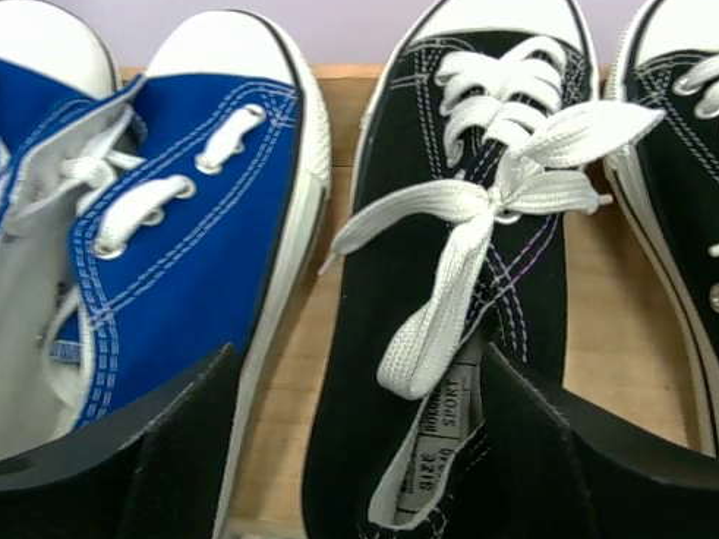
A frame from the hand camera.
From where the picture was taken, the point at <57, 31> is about 25.1 centimetres away.
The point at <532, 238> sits 13.9 centimetres from the camera.
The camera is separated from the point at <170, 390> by 11.0 centimetres.
